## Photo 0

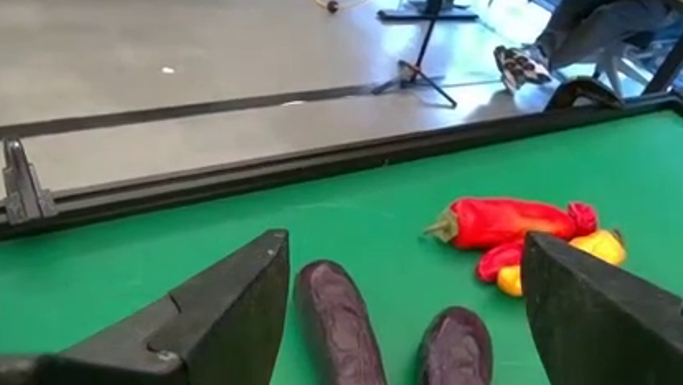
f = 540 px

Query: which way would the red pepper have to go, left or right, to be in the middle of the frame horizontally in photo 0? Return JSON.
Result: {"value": "left"}
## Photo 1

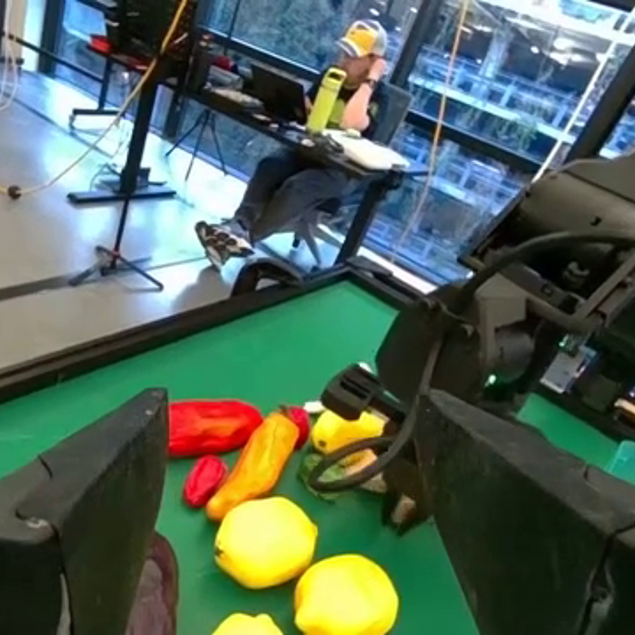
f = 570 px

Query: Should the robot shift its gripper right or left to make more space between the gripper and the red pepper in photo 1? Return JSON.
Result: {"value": "right"}
